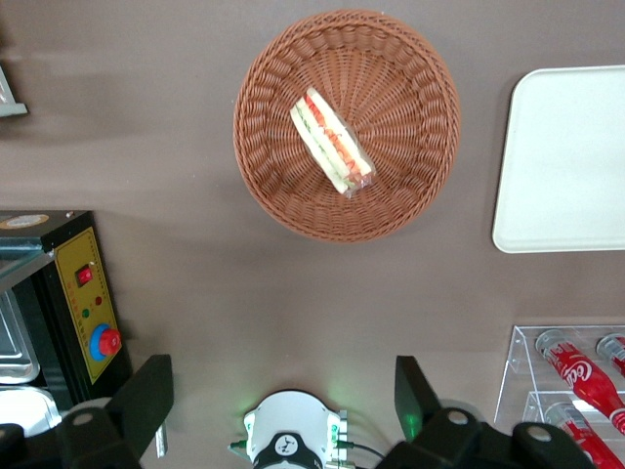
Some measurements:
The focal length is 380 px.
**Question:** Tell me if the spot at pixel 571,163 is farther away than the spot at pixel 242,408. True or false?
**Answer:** False

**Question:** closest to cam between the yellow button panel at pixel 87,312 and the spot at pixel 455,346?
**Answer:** It looks like the yellow button panel at pixel 87,312 is nearer.

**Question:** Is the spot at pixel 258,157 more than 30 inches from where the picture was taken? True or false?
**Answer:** False

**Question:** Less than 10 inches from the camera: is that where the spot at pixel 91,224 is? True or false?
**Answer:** False

